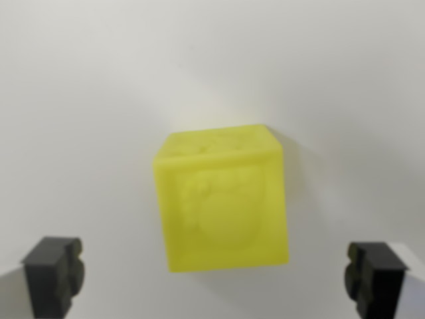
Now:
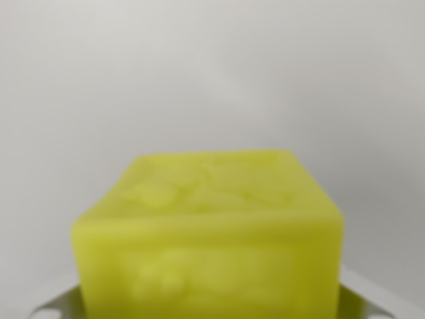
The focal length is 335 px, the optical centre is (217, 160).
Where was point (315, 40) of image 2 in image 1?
[368, 29]
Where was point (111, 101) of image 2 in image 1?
[64, 140]
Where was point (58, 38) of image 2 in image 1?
out of view
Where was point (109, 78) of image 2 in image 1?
[59, 107]
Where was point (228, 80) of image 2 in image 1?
[237, 97]
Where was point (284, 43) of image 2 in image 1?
[320, 36]
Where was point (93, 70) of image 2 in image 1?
[34, 97]
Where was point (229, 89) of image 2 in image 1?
[239, 111]
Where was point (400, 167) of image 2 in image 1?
out of view
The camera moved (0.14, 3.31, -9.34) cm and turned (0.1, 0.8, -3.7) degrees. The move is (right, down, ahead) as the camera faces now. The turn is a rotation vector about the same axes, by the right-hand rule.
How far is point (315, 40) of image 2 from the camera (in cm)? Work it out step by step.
In image 1: (368, 29)
Lens distortion: small
Corrected for the turn = (368, 29) rotated by (-0.1, -0.8, 3.7) degrees = (370, 40)
Shift in x = 370 - 315 = 55 px
Pixels from centre = 370 - 217 = 153 px
Depth = (focal length * move right - pixels from centre * move ahead) / shift = (335 * 0.14 - 153 * (-9.34)) / 55 = (46.9 - (-1429.02)) / 55 = 1475.92 / 55 = 26.8 cm
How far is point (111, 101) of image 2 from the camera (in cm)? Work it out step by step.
In image 1: (64, 140)
Lens distortion: small
Corrected for the turn = (64, 140) rotated by (-0.1, -0.8, 3.7) degrees = (60, 130)
Shift in x = 60 - 111 = -51 px
Pixels from centre = 60 - 217 = -157 px
Depth = (focal length * move right - pixels from centre * move ahead) / shift = (335 * 0.14 - (-157) * (-9.34)) / (-51) = (46.9 - 1466.38) / (-51) = -1419.48 / (-51) = 27.8 cm
